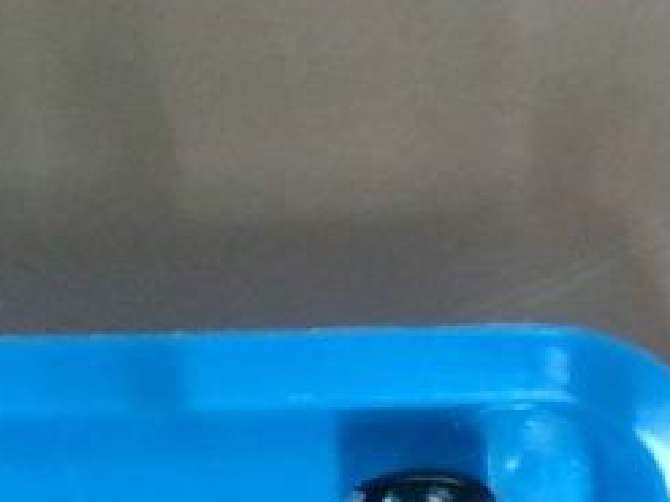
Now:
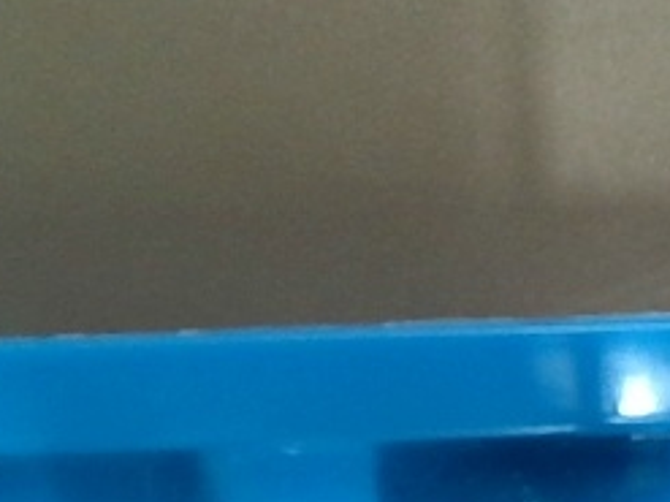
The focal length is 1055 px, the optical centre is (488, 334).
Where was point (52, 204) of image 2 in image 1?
[98, 231]
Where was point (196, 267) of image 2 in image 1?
[203, 277]
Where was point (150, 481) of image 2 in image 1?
[169, 434]
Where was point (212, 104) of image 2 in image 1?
[215, 160]
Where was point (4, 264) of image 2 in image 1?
[62, 274]
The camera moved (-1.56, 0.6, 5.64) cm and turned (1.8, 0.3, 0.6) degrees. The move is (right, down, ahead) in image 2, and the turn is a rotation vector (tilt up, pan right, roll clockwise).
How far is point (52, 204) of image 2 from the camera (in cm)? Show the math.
In image 1: (98, 231)
Lens distortion: small
With the camera's turn undone = (98, 231) rotated by (-1.8, -0.3, -0.6) degrees = (92, 268)
Shift in y = 268 − 204 = 64 px
Pixels from centre = 268 − 334 = -66 px
Depth = (focal length × move down − pixels from centre × move ahead) ÷ shift = (1055 × 0.6 − (-66) × 5.64) ÷ 64 = (633 − (-372.24)) ÷ 64 = 1005.24 ÷ 64 = 15.7 cm
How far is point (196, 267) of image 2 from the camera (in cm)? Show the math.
In image 1: (203, 277)
Lens distortion: small
With the camera's turn undone = (203, 277) rotated by (-1.8, -0.3, -0.6) degrees = (197, 313)
Shift in y = 313 − 267 = 46 px
Pixels from centre = 313 − 334 = -21 px
Depth = (focal length × move down − pixels from centre × move ahead) ÷ shift = (1055 × 0.6 − (-21) × 5.64) ÷ 46 = (633 − (-118.44)) ÷ 46 = 751.44 ÷ 46 = 16.3 cm
